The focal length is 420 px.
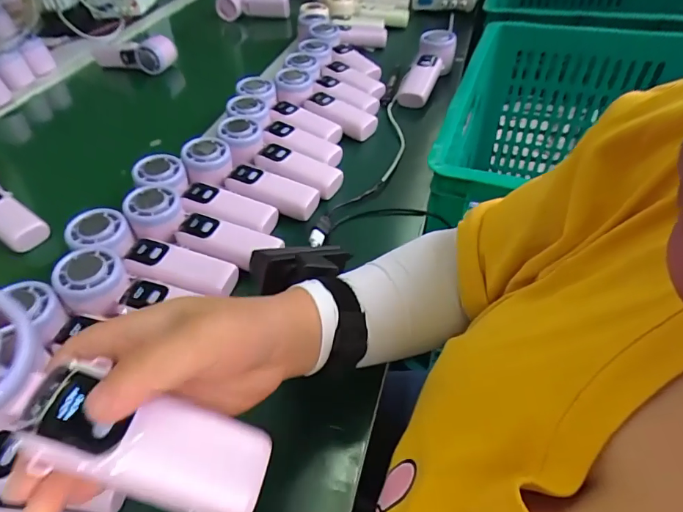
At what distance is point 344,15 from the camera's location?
87.8 cm

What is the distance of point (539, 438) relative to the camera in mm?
193

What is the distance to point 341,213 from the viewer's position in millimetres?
486

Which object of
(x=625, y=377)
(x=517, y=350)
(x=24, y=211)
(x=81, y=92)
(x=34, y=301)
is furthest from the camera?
(x=81, y=92)

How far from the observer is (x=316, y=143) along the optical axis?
540 millimetres

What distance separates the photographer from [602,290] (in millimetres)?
203

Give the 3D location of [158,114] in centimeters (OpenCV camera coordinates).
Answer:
(-42.0, -32.4, 94.9)

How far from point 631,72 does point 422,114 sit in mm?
353

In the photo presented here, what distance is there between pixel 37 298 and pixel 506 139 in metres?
0.82

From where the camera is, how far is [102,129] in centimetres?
100.8

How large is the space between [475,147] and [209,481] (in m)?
0.77

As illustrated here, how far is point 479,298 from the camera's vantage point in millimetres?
301

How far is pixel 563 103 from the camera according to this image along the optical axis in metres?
0.77

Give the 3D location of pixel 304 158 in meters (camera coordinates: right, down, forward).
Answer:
(-0.045, -0.117, 0.511)

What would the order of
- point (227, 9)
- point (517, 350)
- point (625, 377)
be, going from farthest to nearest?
point (227, 9) > point (517, 350) > point (625, 377)

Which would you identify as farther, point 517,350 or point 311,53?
point 311,53

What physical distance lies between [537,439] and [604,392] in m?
0.04

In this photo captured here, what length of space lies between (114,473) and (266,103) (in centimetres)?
50.2

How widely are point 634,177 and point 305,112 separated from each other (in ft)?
1.50

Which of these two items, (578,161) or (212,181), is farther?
(212,181)

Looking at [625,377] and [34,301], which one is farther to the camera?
[34,301]

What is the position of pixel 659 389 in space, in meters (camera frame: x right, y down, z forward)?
(0.121, 0.051, 0.169)

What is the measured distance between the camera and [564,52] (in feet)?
2.29
